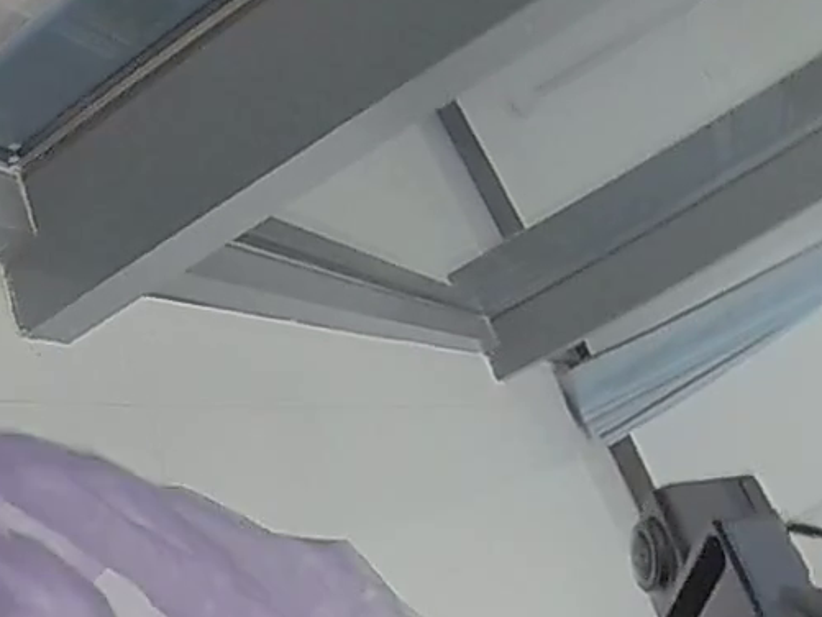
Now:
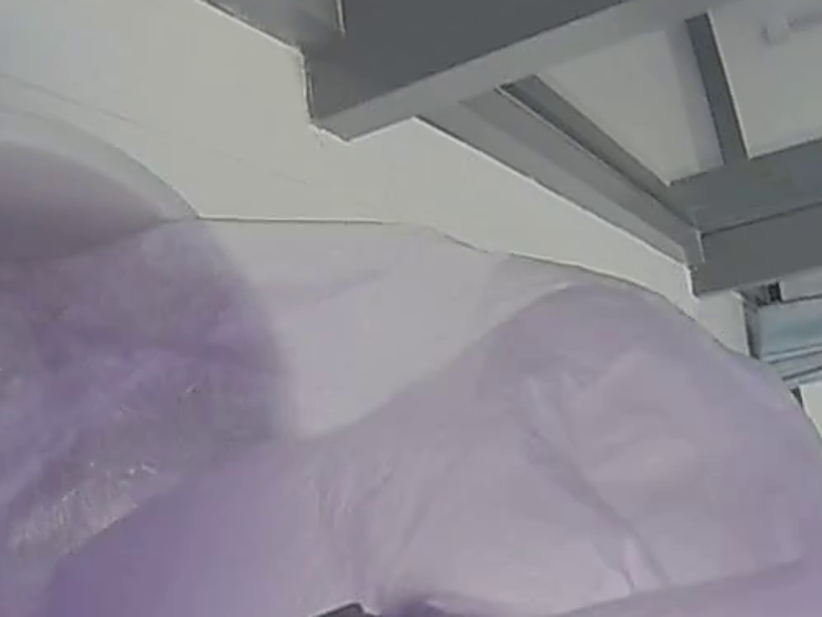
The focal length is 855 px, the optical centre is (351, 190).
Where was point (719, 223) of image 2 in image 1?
[506, 304]
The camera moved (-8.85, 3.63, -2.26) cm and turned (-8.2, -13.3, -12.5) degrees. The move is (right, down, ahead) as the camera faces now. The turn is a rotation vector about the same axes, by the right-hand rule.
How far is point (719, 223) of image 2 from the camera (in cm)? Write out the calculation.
Match in image 1: (506, 304)
Lens distortion: too large to triangulate
Estimated depth ≈ 195.6 cm
